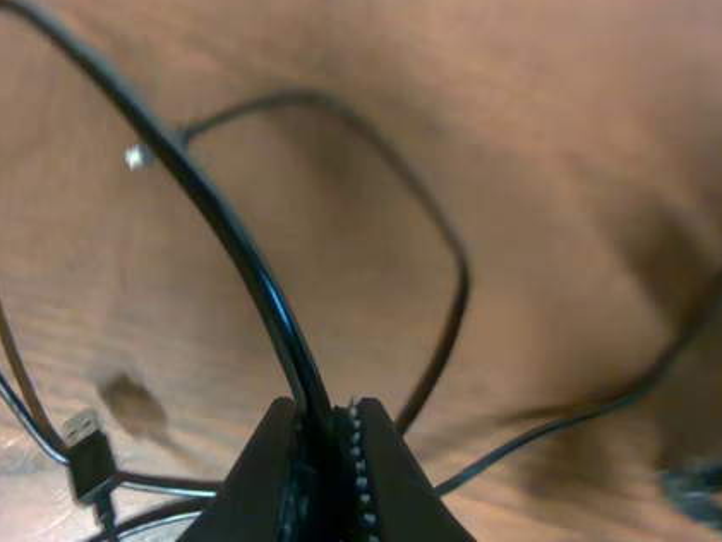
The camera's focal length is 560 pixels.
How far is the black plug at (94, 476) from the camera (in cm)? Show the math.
Actual size ≈ 1.8 cm
Endpoints: (70, 481), (116, 472)
Apparent size = √((116 − 70)² + (481 − 472)²) = 47 px
Depth = focal length × actual size ÷ apparent size = 560 × 1.8 ÷ 47 = 21.4 cm
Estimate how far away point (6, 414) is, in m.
0.224
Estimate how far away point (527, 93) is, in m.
0.306
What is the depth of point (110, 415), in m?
0.231
